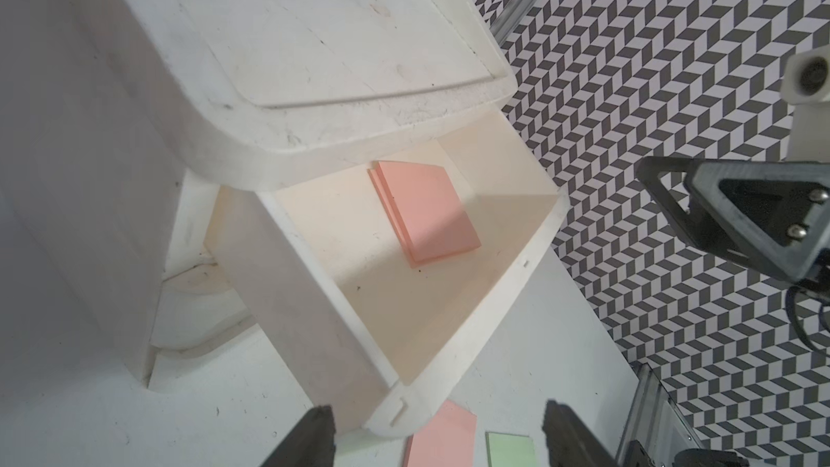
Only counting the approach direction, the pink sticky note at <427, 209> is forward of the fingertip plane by 7.3 in.
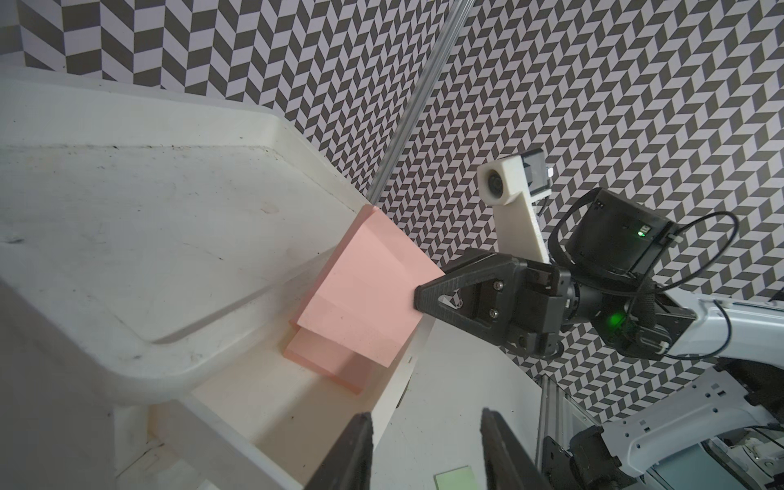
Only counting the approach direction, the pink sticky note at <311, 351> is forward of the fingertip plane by 5.1 in.
